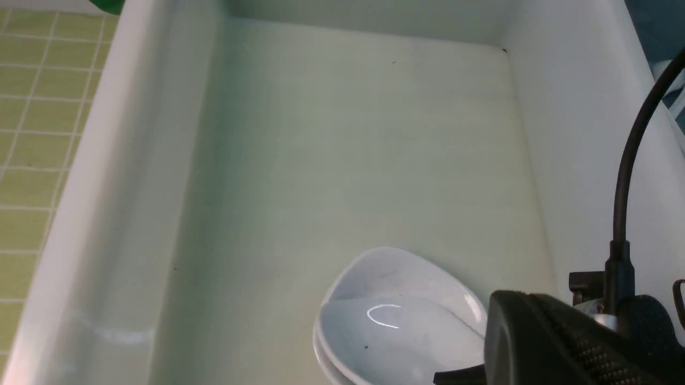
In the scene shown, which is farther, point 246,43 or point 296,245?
point 246,43

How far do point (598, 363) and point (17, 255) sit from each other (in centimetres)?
44.9

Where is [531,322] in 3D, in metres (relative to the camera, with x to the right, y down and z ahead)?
(0.037, 0.025, 0.097)

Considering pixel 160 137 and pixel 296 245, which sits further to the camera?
pixel 296 245

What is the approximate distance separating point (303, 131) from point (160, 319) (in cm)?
21.7

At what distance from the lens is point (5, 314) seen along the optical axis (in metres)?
0.378

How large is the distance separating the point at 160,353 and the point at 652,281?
36.0cm

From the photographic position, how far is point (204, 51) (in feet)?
1.580

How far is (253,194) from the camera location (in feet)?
1.453

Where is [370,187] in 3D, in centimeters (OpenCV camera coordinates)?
(2.5, -1.1, 46.1)

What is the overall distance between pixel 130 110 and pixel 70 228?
8.9cm

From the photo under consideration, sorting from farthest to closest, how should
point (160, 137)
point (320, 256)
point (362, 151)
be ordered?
point (362, 151), point (320, 256), point (160, 137)

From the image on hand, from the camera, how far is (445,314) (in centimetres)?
40.4

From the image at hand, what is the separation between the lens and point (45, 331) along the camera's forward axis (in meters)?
0.242

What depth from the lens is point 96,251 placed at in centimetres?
27.7

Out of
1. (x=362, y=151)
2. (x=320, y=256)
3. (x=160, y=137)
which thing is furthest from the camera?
(x=362, y=151)

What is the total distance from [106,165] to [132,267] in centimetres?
7.6

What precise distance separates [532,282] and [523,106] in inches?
7.78

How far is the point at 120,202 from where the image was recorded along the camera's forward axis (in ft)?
0.997

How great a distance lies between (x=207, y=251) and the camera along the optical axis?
16.31 inches

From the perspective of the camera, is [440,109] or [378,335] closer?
[378,335]

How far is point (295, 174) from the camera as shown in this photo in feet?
1.501

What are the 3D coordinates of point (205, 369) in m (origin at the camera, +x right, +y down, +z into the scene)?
(-0.105, 0.130, 0.370)
